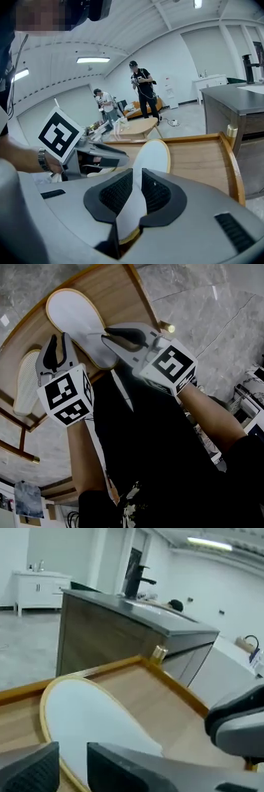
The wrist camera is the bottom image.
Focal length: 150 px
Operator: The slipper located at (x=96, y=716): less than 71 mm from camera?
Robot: No.
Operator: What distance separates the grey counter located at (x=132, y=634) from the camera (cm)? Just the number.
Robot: 40.2
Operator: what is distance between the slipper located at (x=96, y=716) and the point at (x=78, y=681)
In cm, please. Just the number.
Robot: 5.4
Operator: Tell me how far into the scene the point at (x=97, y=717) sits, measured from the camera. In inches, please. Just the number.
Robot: 6.6
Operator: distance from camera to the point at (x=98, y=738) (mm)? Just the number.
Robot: 138
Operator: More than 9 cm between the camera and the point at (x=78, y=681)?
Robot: Yes.
